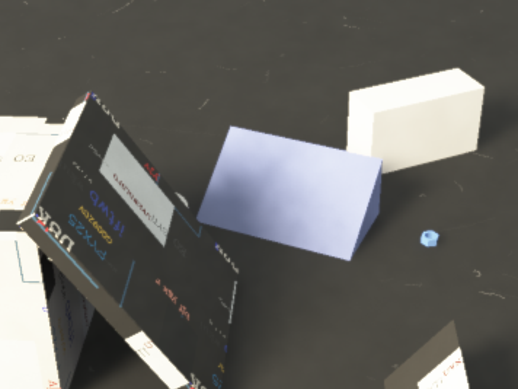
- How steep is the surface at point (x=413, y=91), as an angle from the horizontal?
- approx. 0°
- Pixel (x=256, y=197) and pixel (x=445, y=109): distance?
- approx. 15.1 cm
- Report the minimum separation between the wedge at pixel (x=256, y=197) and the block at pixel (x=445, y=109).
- approx. 4.0 cm
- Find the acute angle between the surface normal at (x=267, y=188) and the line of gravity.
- approx. 37°
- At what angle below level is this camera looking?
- approx. 33°
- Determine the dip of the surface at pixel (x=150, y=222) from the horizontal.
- approx. 57°
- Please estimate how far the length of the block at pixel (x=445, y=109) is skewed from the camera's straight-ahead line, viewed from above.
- approx. 66°
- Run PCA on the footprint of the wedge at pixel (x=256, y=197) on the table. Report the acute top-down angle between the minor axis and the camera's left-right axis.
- approx. 66°
